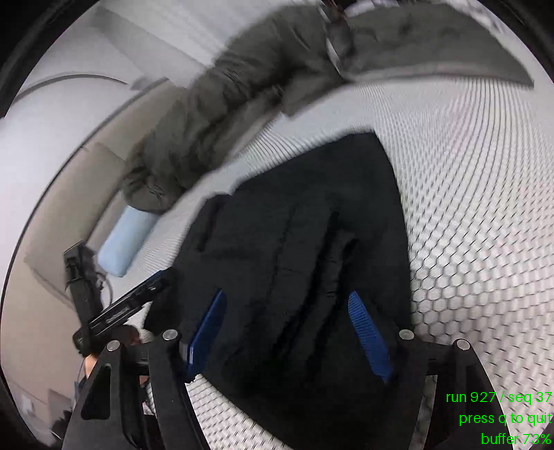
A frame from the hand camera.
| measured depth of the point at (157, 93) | 130.2 cm. |
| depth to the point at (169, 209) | 70.2 cm. |
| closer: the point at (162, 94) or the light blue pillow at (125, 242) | The light blue pillow at (125, 242). |
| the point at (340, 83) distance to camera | 43.6 cm. |
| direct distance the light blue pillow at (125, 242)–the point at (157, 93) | 147.8 cm. |
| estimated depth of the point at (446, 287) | 10.8 cm. |
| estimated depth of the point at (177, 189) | 67.8 cm. |
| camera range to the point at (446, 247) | 12.2 cm. |
